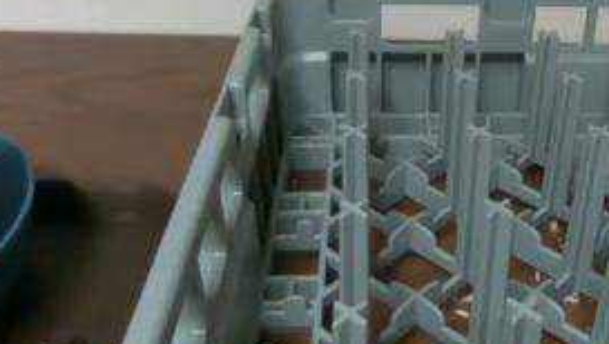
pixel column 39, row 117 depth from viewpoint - 524mm.
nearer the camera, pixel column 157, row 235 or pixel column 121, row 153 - Pixel column 157, row 235.
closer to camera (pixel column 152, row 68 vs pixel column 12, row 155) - Pixel column 12, row 155.
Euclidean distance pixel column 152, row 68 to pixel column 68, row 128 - 94mm.
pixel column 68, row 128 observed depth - 511mm.
